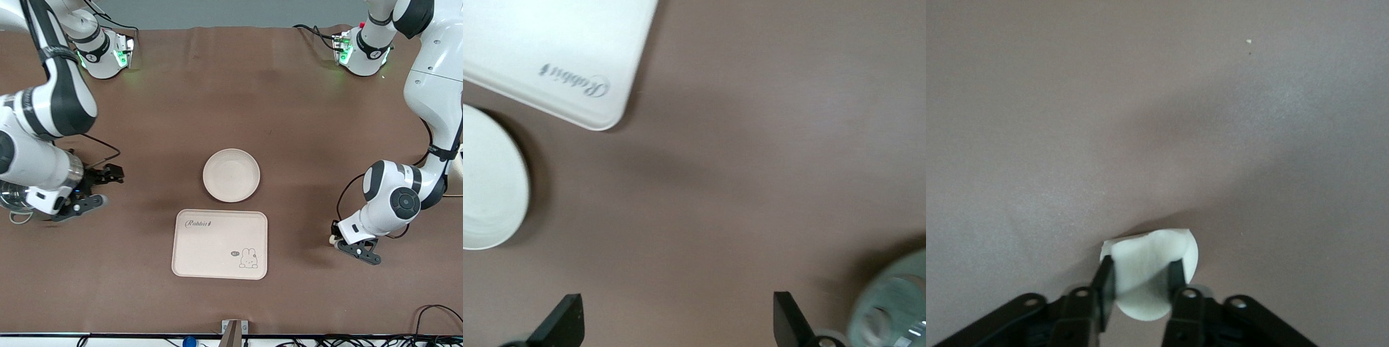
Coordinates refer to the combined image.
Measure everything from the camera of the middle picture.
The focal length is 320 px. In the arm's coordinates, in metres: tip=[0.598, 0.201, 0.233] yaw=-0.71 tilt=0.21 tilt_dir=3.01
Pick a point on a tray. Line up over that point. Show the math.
Tray: pixel (539, 39)
Where the gripper would land: (722, 187)
Offset right in the image ≈ -0.217 m
Offset up in the image ≈ 0.175 m
Image right, in the arm's axes = (cos(yaw), sin(yaw)) = (cos(-0.71), sin(-0.71)) = (0.758, -0.652)
Image up, in the arm's axes = (-sin(yaw), cos(yaw)) = (0.652, 0.758)
Move = offset right × image right + offset up × image up = -0.217 × (0.758, -0.652) + 0.175 × (0.652, 0.758) = (-0.050, 0.274) m
Goal = tip + move = (0.598, 0.201) + (-0.050, 0.274) = (0.548, 0.475) m
Distance to move = √((-0.050)² + 0.274²) = 0.279 m
Lined up to begin with (within 0.02 m)? 0.279 ≥ 0.02, so no
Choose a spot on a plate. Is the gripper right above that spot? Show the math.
Plate: pixel (472, 176)
Where the gripper would land: (722, 187)
Offset right in the image ≈ -0.340 m
Offset up in the image ≈ 0.006 m
Image right, in the arm's axes = (cos(yaw), sin(yaw)) = (cos(-0.71), sin(-0.71)) = (0.758, -0.652)
Image up, in the arm's axes = (-sin(yaw), cos(yaw)) = (0.652, 0.758)
Move = offset right × image right + offset up × image up = -0.340 × (0.758, -0.652) + 0.006 × (0.652, 0.758) = (-0.254, 0.226) m
Goal = tip + move = (0.598, 0.201) + (-0.254, 0.226) = (0.344, 0.427) m
Distance to move = √((-0.254)² + 0.226²) = 0.340 m
Lined up (within 0.02 m)? 0.340 ≥ 0.02, so no
